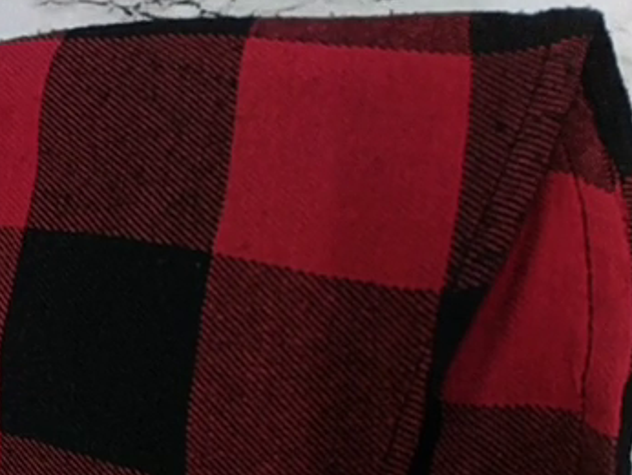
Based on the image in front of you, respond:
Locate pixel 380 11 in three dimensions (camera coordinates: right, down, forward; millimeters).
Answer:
(13, -44, 118)

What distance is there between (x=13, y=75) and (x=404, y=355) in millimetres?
93

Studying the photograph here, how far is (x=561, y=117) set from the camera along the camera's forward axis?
0.331ft

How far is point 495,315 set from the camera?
9.7 centimetres

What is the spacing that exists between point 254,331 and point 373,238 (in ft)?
0.079

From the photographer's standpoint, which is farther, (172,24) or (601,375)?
(172,24)

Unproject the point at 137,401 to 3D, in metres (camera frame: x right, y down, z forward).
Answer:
(-0.030, 0.027, 0.100)

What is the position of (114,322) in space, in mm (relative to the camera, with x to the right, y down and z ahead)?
(-35, 14, 103)

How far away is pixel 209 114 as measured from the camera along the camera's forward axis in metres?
0.108

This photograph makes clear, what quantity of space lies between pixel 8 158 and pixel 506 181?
93 millimetres

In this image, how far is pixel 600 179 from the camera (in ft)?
0.326

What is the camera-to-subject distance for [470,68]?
0.337 ft

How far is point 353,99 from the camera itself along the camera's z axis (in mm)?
105

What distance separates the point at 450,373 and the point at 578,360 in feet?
0.068

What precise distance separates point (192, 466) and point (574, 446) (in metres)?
0.062

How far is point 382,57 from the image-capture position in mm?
105

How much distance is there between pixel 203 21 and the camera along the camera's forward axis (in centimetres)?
11.3

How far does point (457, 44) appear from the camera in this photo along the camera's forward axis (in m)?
0.104

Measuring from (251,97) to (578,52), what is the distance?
0.192ft
